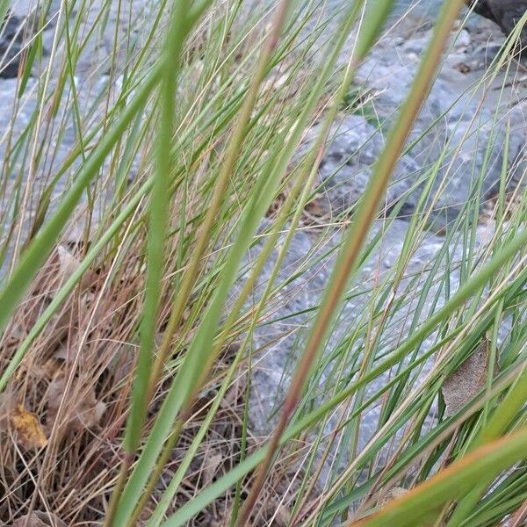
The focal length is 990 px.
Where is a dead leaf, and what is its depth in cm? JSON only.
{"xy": [466, 379], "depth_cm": 68.6}
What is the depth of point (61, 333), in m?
0.878
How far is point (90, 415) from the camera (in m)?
0.835
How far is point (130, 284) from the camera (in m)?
0.864
